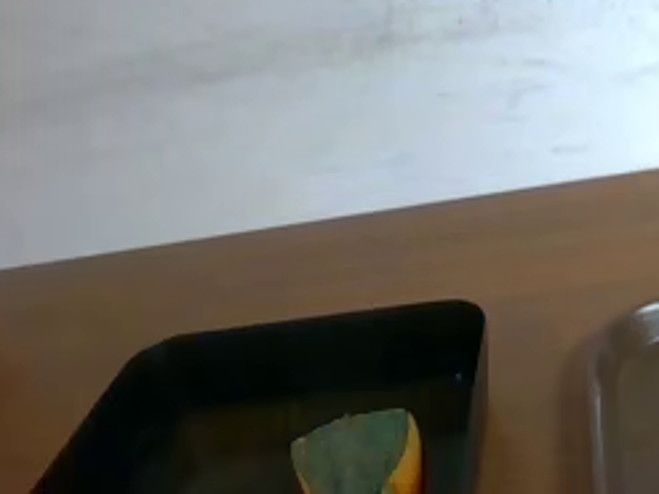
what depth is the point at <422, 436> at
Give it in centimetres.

39 centimetres

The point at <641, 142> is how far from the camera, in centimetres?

58 centimetres

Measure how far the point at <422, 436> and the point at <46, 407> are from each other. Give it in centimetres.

25 centimetres

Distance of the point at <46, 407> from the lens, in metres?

0.53 metres

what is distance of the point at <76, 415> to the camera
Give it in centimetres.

51 centimetres

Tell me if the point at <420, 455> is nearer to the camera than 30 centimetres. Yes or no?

no

